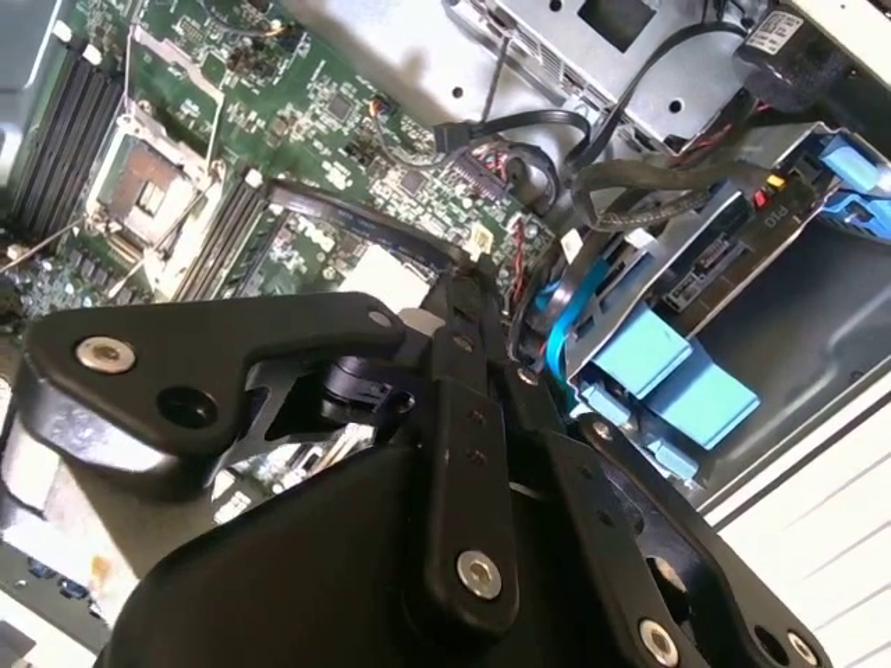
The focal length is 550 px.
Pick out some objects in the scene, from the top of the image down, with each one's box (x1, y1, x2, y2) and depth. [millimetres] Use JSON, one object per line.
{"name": "green circuit board", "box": [70, 0, 551, 295], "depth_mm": 320}
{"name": "black cylindrical part", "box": [736, 7, 852, 113], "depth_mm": 167}
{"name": "blue plastic latch", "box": [820, 136, 880, 192], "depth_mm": 157}
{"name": "blue plastic latch", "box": [823, 193, 891, 241], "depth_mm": 190}
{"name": "blue flat cable", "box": [546, 260, 610, 380], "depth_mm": 240}
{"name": "blue plastic latch", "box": [593, 305, 692, 399], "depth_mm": 190}
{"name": "blue plastic latch", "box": [647, 345, 760, 450], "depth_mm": 192}
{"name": "blue plastic latch", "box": [571, 384, 632, 427], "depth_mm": 195}
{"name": "blue plastic latch", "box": [647, 438, 699, 480], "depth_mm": 195}

